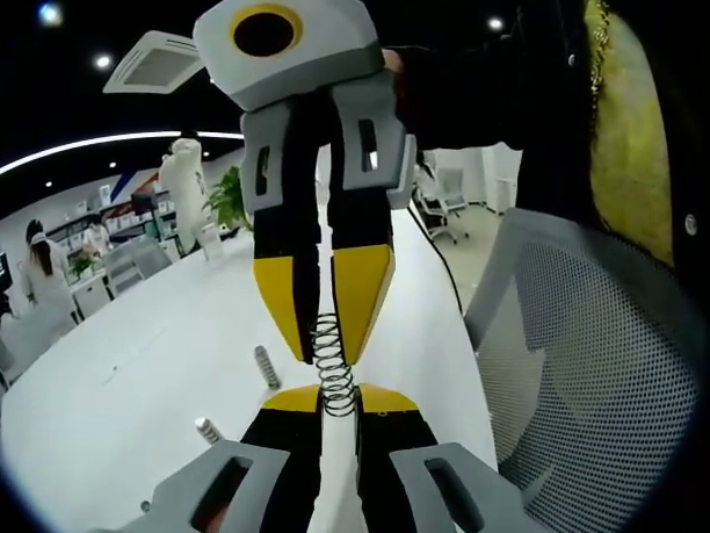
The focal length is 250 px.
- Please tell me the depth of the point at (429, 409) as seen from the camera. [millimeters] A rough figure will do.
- ~199 millimetres.
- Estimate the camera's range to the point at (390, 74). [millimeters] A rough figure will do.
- ~89 millimetres.
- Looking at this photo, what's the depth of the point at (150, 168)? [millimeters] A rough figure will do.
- ~4057 millimetres.
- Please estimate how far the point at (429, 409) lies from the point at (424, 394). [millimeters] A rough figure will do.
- ~21 millimetres.
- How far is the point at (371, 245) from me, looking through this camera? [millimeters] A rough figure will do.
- ~88 millimetres.
